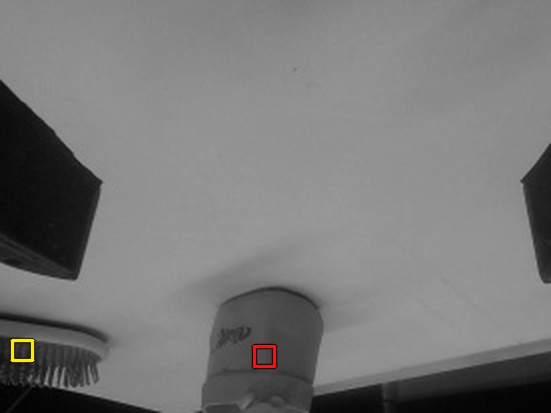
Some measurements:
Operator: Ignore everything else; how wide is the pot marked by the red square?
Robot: Approximately 7.5 cm.
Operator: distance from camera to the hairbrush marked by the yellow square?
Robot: Looks like 36.4 cm.
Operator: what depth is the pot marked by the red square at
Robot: The depth is 28.4 cm.
